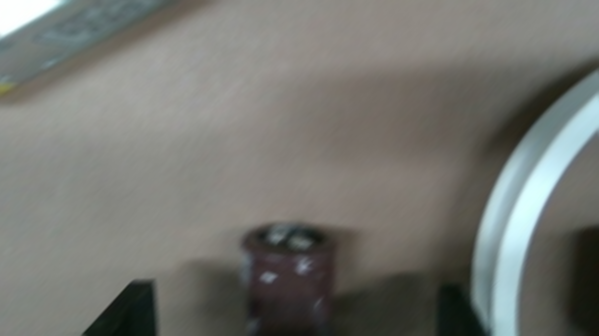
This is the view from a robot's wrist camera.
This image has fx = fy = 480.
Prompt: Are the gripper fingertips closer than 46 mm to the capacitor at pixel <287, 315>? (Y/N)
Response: Y

